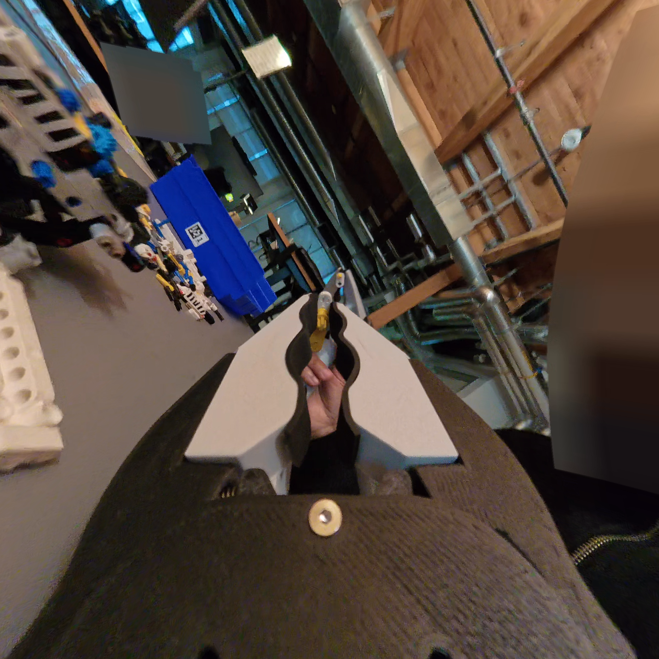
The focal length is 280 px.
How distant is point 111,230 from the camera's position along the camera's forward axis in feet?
0.439

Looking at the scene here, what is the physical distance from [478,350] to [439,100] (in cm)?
291.6

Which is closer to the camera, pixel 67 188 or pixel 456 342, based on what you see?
pixel 67 188

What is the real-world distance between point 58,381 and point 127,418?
0.109 ft

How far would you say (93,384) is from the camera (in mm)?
124

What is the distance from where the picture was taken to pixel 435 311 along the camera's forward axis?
344.8 cm

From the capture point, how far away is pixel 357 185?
16.066 ft

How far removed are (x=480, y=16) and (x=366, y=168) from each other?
8.828 ft

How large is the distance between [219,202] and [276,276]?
1.406 metres

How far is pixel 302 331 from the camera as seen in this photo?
106 millimetres

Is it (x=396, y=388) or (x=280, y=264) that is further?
(x=280, y=264)

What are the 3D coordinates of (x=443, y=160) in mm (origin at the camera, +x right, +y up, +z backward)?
(1234, 1829, -2997)

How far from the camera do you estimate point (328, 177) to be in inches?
196.51

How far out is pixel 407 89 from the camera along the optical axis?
123.95 inches

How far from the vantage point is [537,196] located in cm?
263.9

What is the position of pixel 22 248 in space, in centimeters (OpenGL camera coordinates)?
(-11.6, 3.1, -10.5)

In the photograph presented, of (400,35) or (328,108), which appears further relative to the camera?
(328,108)

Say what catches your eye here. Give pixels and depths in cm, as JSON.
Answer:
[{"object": "black-and-white tag", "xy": [197, 233], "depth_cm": 52.5}]
